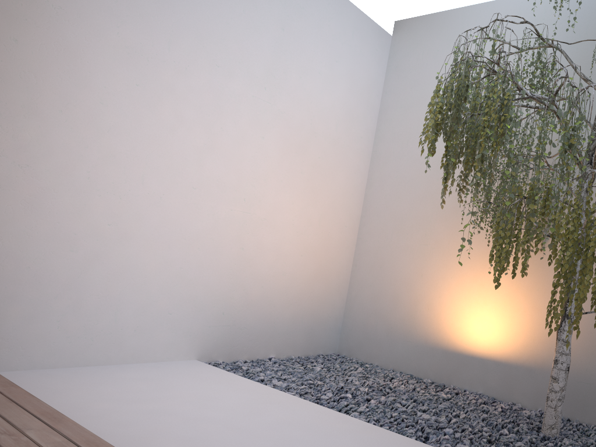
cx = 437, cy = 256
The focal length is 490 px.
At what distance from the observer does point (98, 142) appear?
9.45ft

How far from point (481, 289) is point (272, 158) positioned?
201cm

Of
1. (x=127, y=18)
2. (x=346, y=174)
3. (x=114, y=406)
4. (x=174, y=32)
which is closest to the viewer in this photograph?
(x=114, y=406)

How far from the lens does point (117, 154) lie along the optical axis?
2.97m

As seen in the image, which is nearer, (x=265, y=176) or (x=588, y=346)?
(x=588, y=346)

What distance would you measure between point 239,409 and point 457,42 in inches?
141

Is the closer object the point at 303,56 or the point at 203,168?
the point at 203,168

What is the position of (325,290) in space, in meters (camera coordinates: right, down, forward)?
(-1.03, 0.32, 4.57)

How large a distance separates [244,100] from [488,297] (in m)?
2.44

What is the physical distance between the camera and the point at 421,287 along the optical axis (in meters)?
4.37

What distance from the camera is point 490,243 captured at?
13.3ft

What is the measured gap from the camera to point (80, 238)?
2862 millimetres

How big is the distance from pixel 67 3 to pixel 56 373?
205 cm

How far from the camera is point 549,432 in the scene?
3018 mm

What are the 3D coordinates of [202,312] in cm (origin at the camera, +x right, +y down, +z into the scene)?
(-169, 40, 356)

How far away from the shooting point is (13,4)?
8.20 feet

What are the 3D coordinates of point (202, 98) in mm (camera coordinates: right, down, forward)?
(-1632, -1092, 3384)

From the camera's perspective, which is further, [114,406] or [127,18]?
[127,18]

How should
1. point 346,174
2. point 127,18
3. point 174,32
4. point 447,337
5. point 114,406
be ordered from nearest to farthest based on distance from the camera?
point 114,406 < point 127,18 < point 174,32 < point 447,337 < point 346,174

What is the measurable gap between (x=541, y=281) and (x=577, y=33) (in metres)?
2.00

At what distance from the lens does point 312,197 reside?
431 cm

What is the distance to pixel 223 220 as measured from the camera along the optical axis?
362 centimetres

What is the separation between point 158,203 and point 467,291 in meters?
2.38
